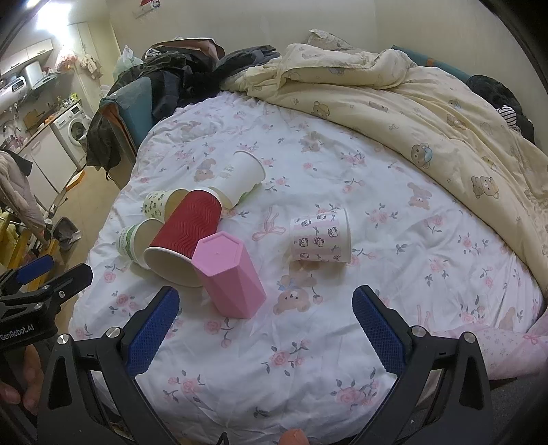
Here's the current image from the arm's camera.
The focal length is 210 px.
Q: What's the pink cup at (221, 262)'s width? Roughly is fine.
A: 2in
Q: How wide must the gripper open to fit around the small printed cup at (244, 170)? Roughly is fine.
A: 2in
